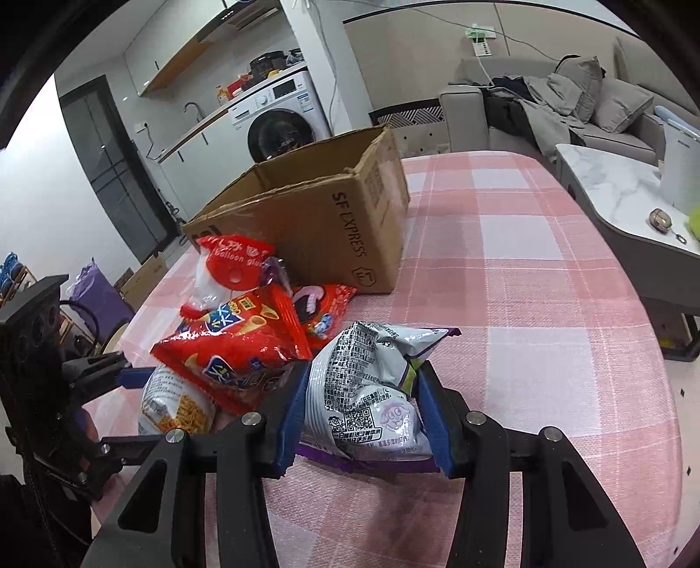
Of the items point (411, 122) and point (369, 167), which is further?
point (411, 122)

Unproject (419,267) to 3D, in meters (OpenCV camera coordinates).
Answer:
(0.057, -0.035, 0.261)

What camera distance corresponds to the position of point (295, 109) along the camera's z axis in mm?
1482

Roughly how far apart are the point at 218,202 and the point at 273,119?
181.6 centimetres

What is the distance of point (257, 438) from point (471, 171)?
0.48 metres

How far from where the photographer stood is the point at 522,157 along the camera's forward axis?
1.341ft

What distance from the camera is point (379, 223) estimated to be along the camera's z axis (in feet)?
0.67

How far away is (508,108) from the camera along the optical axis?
93.6 centimetres

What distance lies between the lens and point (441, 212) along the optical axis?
326 millimetres

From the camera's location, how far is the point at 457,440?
69mm

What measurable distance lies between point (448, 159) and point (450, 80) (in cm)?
213.4

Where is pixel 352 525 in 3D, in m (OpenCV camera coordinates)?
(-0.005, 0.133, 0.120)

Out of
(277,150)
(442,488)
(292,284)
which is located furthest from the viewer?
(277,150)

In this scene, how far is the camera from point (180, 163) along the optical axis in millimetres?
2088

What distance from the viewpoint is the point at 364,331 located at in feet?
0.40

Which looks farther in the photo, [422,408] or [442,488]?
[442,488]

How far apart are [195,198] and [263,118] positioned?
1416 mm
